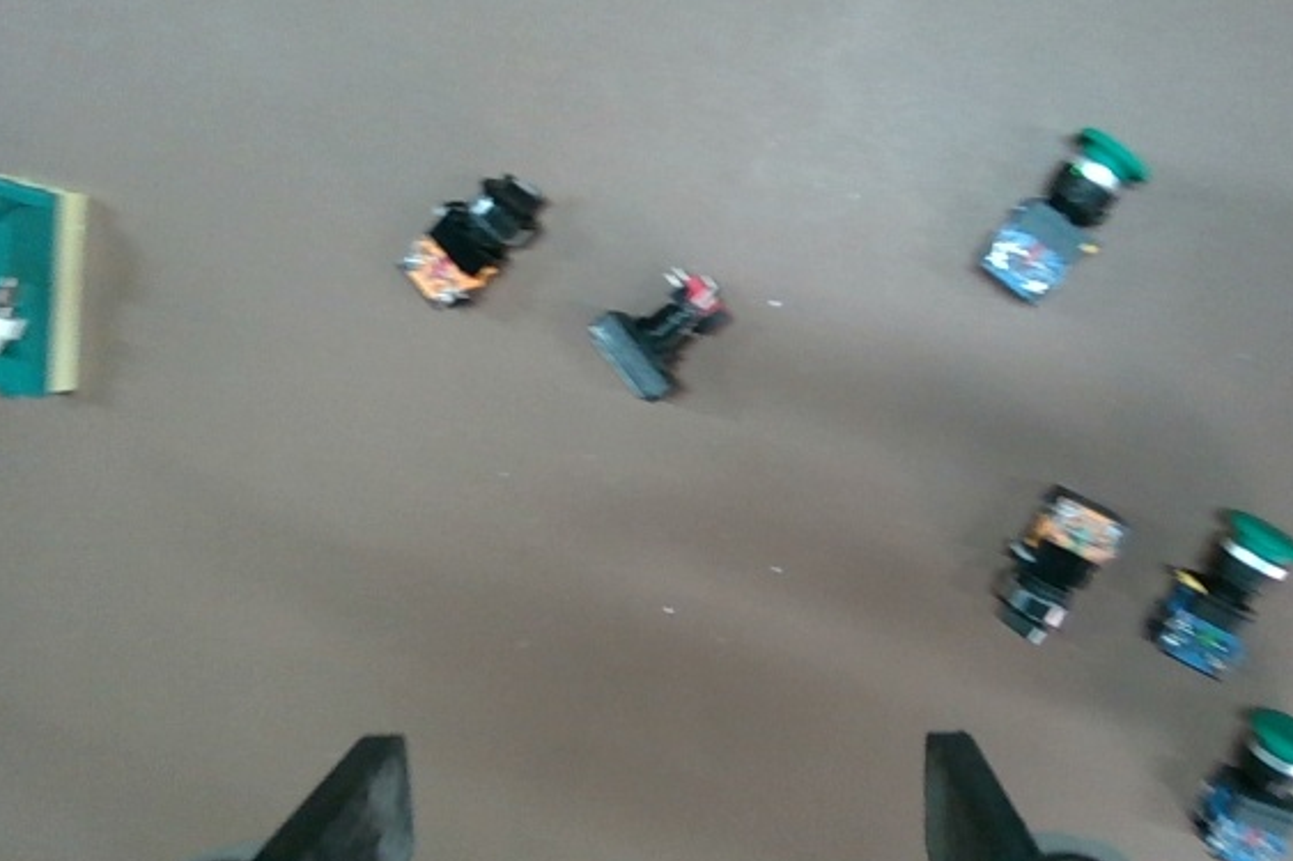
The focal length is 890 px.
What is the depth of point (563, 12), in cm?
44.6
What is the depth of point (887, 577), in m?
0.483
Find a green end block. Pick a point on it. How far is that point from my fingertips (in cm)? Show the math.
Where the fingertips would meet: pixel (664, 763), depth ≈ 16.4 cm
Green end block: pixel (31, 219), depth ≈ 48.7 cm
Forward = object depth - fingertip depth = 48.7 - 16.4 = 32.3 cm
Right of the fingertips ≈ -37.2 cm
Down from the fingertips ≈ -18.2 cm
Distance = √(forward² + right² + down²) = √(32.3² + (-37.2)² + (-18.2)²) = 52.5 cm
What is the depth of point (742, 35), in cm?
43.5
